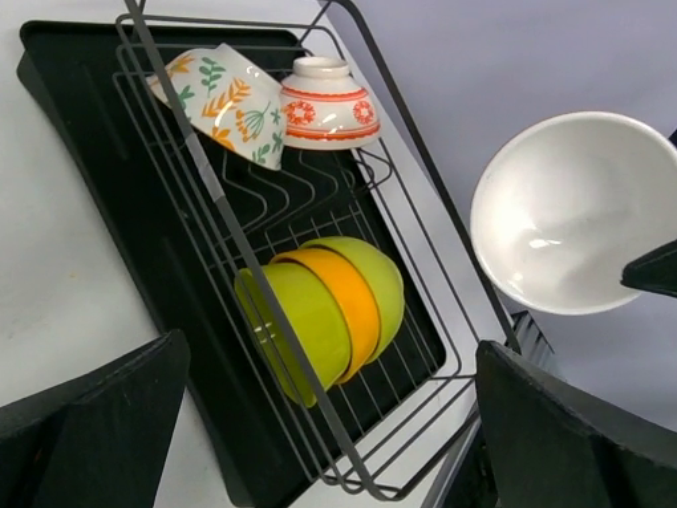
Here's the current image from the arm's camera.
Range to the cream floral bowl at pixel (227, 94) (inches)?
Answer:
The cream floral bowl at pixel (227, 94) sits about 14.1 inches away.
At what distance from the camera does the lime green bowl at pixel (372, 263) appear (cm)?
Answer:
39.7 centimetres.
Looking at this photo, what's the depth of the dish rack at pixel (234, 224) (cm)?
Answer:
About 33.0 centimetres.
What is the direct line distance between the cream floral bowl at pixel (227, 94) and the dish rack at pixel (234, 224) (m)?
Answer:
My estimate is 0.099 metres.
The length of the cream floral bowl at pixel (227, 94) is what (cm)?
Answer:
9.3 centimetres, roughly.
